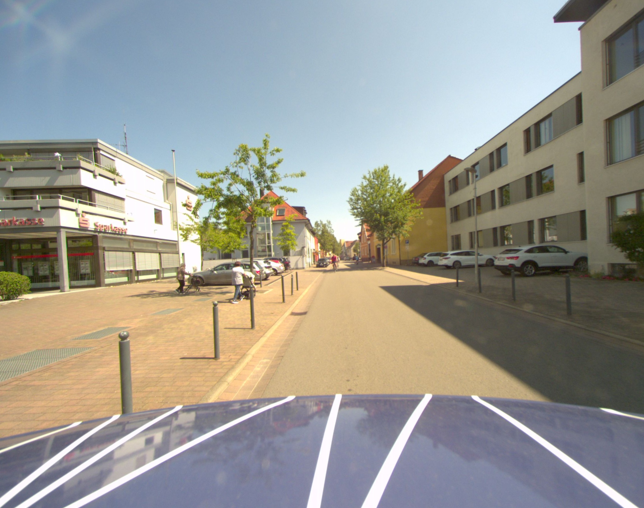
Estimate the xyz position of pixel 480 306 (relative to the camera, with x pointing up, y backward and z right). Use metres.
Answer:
(-1.62, -7.80, 4.89)

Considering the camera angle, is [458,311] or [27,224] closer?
[458,311]

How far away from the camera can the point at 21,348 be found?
5823mm

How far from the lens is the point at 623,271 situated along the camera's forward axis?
10.7m

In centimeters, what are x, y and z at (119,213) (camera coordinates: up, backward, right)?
(281, -1984, -1417)

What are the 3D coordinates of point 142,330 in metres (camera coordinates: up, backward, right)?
(-1.91, -6.88, -4.44)

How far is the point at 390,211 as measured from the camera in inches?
1052

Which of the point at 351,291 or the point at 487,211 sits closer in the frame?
the point at 351,291

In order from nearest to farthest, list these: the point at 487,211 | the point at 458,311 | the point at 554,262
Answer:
the point at 458,311 < the point at 554,262 < the point at 487,211

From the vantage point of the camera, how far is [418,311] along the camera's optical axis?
752 centimetres

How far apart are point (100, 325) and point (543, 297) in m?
13.4

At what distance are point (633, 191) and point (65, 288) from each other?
86.4 feet

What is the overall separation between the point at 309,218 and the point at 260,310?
104 feet

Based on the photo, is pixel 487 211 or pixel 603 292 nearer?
pixel 603 292

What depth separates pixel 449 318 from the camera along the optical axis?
647cm

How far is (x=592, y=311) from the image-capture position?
20.0 ft

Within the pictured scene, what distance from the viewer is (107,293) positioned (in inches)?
580

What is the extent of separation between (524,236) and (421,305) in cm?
1631

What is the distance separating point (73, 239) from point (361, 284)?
57.7 feet

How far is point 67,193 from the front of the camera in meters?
19.2

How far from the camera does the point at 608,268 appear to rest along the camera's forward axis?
34.4 feet

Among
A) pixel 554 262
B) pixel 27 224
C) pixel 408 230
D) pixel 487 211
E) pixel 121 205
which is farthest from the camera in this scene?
pixel 408 230

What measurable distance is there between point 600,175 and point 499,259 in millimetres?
5201
